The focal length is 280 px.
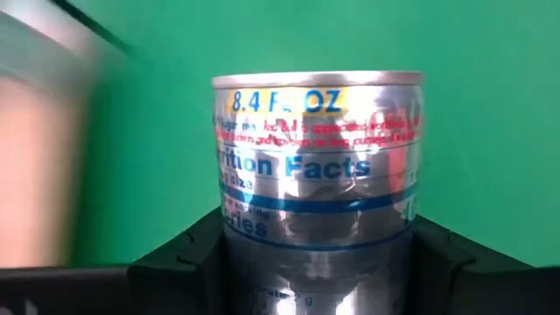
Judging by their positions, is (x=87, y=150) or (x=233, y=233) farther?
(x=87, y=150)

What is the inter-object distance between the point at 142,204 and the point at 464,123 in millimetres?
241

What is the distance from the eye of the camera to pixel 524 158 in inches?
7.01

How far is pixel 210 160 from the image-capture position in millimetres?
216

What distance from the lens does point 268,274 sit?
67 mm

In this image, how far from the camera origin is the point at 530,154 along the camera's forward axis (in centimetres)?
17.8

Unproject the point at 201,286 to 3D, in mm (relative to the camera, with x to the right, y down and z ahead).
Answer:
(-17, 27, 61)

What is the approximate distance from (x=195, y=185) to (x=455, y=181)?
18.2 centimetres

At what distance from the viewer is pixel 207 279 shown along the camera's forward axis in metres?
0.064

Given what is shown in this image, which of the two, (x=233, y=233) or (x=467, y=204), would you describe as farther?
(x=467, y=204)

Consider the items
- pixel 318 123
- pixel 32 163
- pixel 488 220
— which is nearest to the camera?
pixel 318 123

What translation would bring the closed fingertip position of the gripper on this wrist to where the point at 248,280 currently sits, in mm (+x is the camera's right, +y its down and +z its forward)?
(-19, 11, -38)

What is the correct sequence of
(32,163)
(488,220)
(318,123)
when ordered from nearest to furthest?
(318,123) < (488,220) < (32,163)

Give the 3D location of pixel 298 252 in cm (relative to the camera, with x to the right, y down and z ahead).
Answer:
(0.4, 2.1, 6.4)

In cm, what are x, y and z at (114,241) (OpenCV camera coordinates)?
(-13.3, 6.3, 22.2)

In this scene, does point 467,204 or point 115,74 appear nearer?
point 467,204

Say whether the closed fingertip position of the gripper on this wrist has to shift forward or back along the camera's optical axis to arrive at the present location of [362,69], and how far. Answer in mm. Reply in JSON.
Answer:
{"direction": "forward", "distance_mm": 94}

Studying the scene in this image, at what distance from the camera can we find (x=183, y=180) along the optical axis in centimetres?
21.8

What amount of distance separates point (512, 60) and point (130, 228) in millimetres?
299

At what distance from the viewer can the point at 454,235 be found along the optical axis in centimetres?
7.3

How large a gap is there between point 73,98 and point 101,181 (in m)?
0.079

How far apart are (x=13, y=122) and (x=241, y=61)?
17.3 centimetres

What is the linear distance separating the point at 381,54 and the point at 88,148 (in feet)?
0.809

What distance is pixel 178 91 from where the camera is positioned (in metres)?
0.228

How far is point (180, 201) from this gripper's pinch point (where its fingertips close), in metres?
0.139

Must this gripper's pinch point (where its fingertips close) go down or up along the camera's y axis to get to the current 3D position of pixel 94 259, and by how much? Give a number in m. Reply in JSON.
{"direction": "down", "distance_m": 0.060}

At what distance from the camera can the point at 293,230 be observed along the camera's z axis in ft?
0.207
